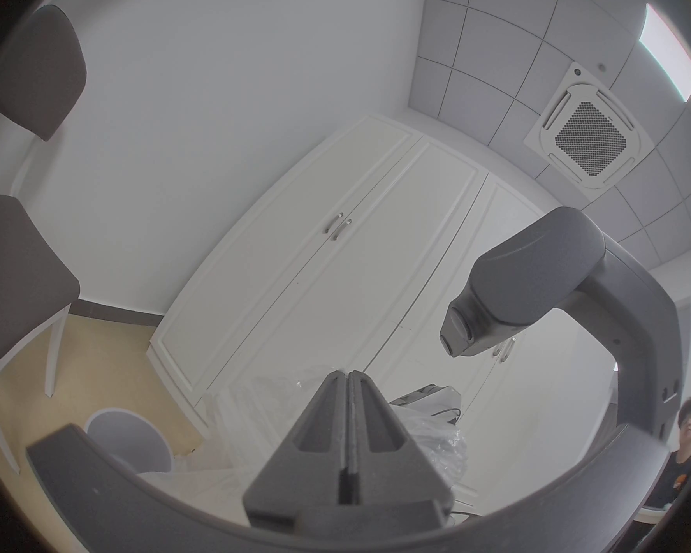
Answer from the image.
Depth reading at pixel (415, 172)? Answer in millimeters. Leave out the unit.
828
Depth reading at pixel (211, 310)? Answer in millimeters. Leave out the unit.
723
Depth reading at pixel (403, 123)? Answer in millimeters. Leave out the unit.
1617
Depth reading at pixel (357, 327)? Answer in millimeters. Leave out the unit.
677
